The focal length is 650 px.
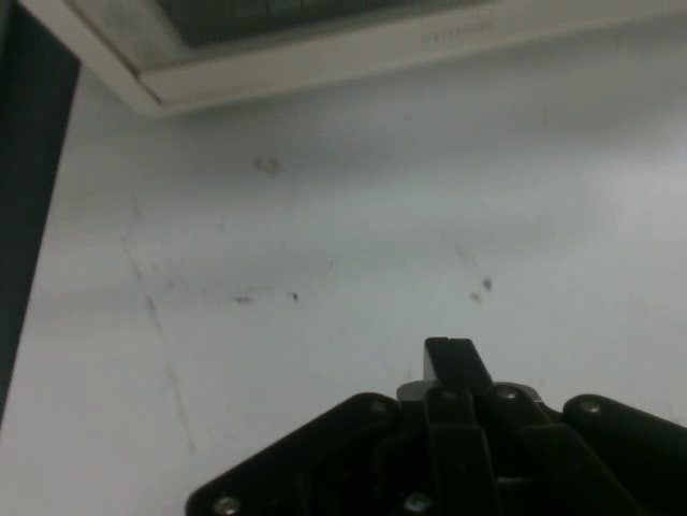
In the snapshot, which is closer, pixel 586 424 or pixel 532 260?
pixel 586 424

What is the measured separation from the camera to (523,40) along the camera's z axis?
16.67 inches

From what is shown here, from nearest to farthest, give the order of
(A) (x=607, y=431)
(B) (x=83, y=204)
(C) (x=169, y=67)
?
(A) (x=607, y=431), (C) (x=169, y=67), (B) (x=83, y=204)

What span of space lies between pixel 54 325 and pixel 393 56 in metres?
0.30

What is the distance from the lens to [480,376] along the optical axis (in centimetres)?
15.1

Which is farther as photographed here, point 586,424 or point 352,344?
point 352,344

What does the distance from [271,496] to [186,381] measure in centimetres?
35.5

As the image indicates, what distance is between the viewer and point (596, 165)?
1.433 ft

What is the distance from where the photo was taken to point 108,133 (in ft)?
1.58

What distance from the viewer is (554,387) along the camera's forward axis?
41.8 cm

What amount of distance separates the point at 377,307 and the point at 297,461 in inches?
12.77

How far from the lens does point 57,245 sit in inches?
18.57

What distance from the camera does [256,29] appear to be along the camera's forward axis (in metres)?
0.38

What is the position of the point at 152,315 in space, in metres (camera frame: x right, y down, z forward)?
(-0.134, 0.041, 0.456)

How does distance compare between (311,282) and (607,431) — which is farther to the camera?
(311,282)

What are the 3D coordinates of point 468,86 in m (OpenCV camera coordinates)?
(0.087, -0.119, 0.456)

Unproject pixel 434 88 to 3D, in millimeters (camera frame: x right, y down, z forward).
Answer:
(63, -119, 458)

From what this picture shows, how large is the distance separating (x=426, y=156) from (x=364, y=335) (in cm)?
13.2

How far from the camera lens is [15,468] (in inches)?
17.70

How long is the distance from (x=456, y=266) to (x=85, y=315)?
26.2 centimetres

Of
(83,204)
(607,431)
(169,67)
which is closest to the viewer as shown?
(607,431)

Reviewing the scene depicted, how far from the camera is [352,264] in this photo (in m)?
0.45

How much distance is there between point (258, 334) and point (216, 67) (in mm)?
177
